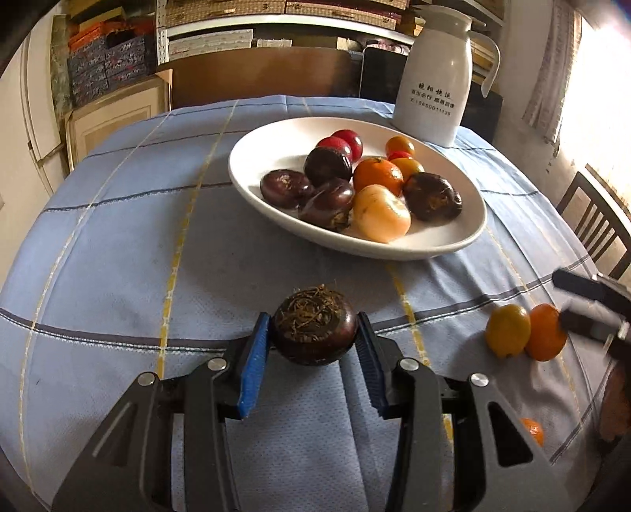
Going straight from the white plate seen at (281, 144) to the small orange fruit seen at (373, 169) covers 0.130 m.
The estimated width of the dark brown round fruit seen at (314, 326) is 0.040 m.
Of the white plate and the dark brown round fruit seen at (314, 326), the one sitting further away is the white plate.
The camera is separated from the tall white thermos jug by 0.316 m.
